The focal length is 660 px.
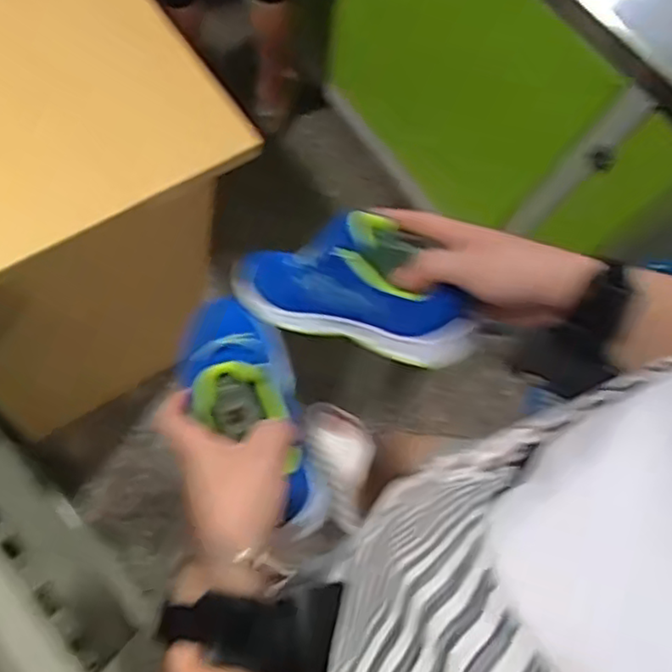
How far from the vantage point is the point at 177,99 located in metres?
0.807

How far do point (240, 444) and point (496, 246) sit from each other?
0.774 feet

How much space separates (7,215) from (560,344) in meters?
0.598

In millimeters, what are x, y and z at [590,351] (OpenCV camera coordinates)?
(164, 9, 491)

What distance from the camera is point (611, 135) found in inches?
44.56

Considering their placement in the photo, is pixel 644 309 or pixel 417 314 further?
pixel 417 314

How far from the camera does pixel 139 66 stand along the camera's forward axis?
0.801 metres

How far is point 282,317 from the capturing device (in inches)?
23.60

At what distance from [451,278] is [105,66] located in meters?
0.569

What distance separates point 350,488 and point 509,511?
3.578 ft

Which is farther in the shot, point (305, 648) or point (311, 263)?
point (311, 263)

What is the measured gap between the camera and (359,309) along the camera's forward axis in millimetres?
553

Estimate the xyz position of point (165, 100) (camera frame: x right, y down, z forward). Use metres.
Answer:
(-0.223, -0.305, 0.811)

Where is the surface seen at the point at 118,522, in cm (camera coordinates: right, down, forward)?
(-45.0, 37.8, 130.2)

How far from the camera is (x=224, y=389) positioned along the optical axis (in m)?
0.449

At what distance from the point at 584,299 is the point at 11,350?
1001mm

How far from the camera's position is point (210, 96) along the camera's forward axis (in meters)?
0.796

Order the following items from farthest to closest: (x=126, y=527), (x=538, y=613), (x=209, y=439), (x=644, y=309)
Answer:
(x=126, y=527)
(x=644, y=309)
(x=209, y=439)
(x=538, y=613)

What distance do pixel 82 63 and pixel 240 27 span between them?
1.094m

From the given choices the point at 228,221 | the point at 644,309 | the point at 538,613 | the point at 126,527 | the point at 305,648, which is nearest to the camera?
the point at 538,613

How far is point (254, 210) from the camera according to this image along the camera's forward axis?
5.760 ft

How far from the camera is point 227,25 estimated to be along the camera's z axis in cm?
174.0

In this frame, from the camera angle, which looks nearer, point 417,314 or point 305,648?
point 305,648
